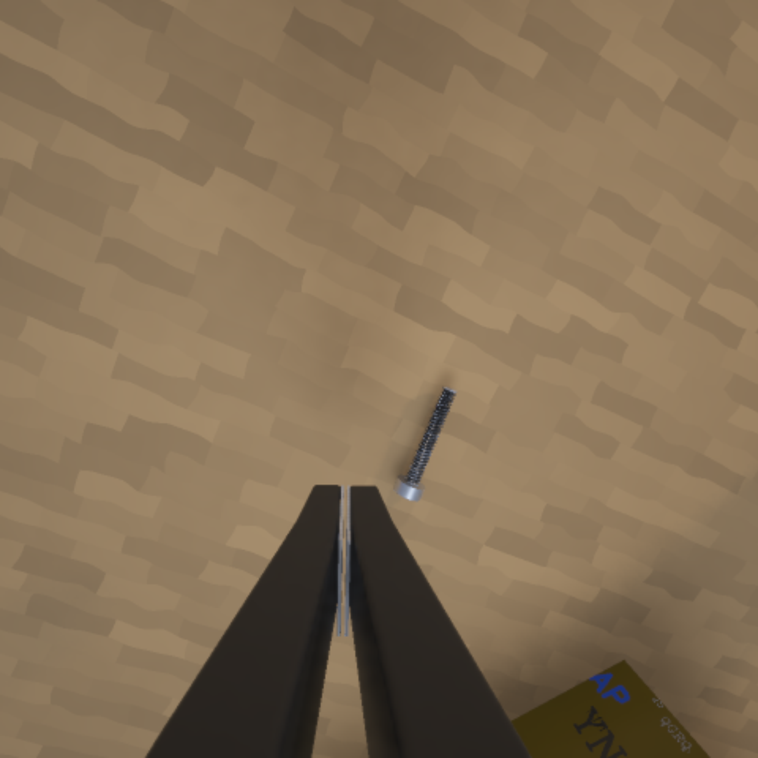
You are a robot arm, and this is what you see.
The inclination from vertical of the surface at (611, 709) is 0°.
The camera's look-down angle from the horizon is 75°.
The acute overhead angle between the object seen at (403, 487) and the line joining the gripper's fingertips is 70°.
